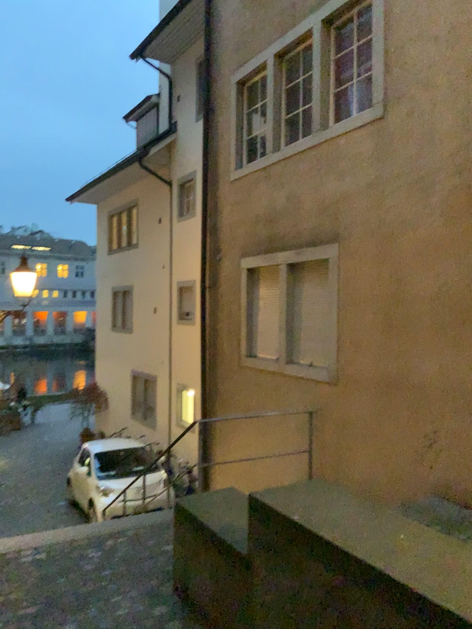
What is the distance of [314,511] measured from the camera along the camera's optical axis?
8.36ft

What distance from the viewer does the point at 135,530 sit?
470 cm

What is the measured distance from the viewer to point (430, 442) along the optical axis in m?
4.58

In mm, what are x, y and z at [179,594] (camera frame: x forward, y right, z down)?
(3568, -379, 1962)

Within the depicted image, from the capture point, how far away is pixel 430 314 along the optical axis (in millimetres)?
4602

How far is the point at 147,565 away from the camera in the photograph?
158 inches

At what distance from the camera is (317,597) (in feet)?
7.71

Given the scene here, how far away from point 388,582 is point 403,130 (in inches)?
160

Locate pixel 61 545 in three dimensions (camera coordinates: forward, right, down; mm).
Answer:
(4375, -1454, 1994)

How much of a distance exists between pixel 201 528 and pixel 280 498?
0.91 meters

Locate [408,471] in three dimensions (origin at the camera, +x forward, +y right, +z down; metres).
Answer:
(4.81, 1.59, 1.51)

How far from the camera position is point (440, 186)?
4.52 meters

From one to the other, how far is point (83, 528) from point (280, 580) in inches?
111

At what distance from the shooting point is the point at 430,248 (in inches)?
181

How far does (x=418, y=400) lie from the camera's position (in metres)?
4.72
